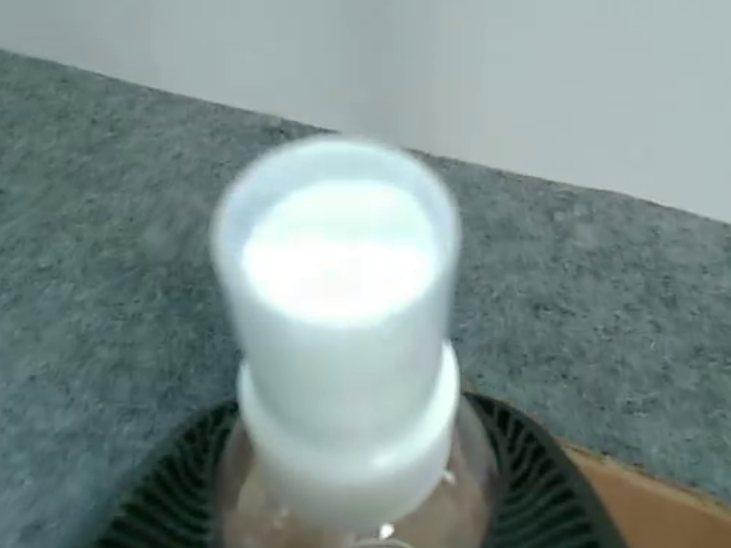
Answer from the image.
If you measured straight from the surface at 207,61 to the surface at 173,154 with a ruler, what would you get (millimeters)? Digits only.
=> 49
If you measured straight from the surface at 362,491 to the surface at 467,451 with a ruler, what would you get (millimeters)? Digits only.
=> 19
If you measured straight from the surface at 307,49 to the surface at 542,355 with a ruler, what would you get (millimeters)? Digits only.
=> 166
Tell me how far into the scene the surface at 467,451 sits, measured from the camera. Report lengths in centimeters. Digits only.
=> 10.1
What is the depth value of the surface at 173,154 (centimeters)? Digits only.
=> 30.9
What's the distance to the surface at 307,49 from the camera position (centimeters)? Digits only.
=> 29.4
